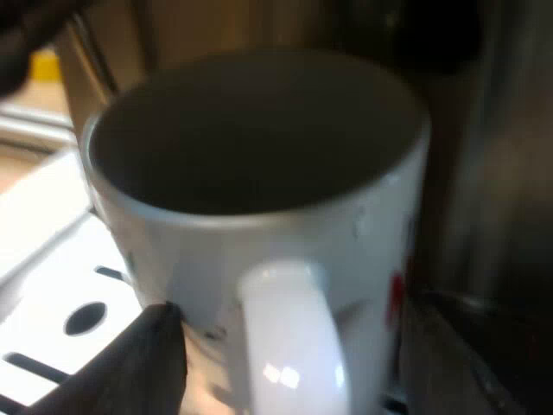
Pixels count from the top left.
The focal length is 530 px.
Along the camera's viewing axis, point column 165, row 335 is 10.9 cm out.
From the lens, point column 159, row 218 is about 10.2 cm away.
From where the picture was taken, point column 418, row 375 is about 10.6 cm away.
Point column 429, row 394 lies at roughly 10.0 cm from the camera.
